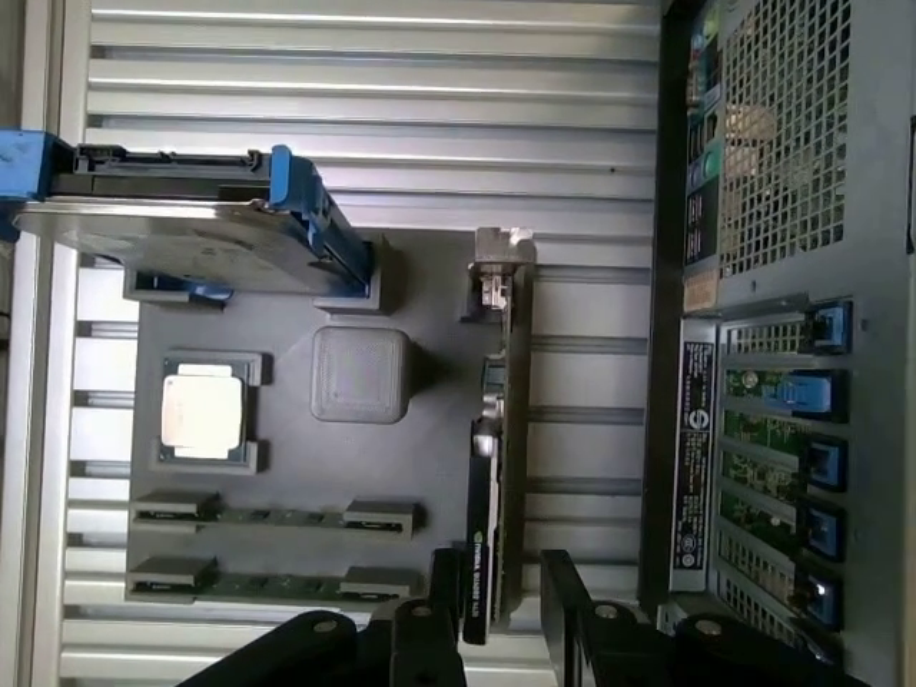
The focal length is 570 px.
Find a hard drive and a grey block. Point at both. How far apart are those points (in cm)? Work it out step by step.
Hard drive: pixel (172, 221), depth ≈ 16.9 cm
Grey block: pixel (357, 371), depth ≈ 16.9 cm
Offset in the image plane ≈ 7.2 cm
Depth offset = 16.9 − 16.9 = 0.0 cm
Distance = √(offset in the image plane² + depth offset²) = √(7.2² + 0.0²) = 7.2 cm
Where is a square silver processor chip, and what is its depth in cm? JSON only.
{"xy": [202, 410], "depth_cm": 29.4}
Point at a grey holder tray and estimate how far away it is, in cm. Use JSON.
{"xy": [430, 430], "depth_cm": 30.9}
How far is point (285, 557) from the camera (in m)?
0.306
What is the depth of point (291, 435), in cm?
30.8
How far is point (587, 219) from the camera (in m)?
0.316
